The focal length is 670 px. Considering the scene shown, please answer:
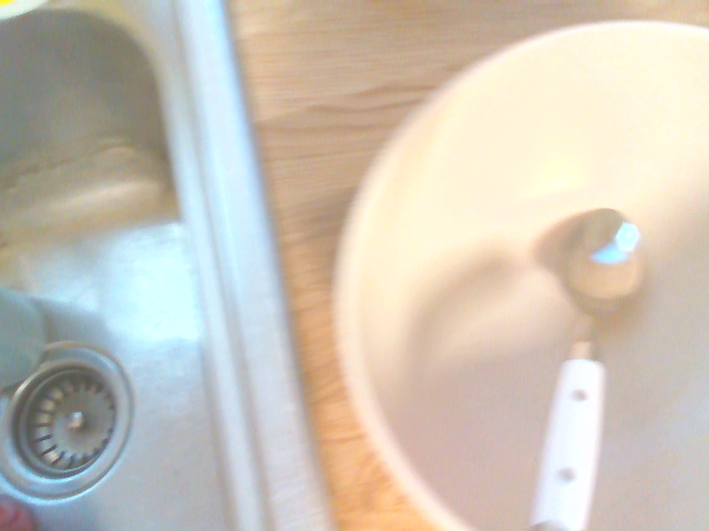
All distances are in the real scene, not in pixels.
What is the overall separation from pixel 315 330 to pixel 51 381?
319mm

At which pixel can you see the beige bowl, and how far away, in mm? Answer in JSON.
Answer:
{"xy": [465, 167], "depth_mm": 270}

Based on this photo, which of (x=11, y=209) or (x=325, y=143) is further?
(x=11, y=209)

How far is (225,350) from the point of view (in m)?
0.309

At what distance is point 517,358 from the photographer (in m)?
0.290

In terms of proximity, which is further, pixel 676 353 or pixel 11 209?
pixel 11 209

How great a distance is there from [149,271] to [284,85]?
24.4 centimetres

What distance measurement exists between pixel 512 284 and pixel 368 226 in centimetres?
9.7

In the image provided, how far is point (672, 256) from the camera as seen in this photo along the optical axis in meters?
0.289

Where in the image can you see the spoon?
(575, 420)

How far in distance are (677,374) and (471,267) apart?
9.3cm

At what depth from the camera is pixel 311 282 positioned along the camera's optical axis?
31.7cm

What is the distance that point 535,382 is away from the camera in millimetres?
287

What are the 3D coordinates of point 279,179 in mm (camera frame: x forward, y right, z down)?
(332, -38, -40)

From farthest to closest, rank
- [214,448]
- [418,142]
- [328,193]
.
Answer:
[214,448], [328,193], [418,142]

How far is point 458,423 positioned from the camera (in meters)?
0.269

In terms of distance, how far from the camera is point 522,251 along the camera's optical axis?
298 millimetres

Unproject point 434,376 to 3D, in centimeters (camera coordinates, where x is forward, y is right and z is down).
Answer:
(27.6, 3.2, 4.8)

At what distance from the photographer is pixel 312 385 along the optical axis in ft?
0.993
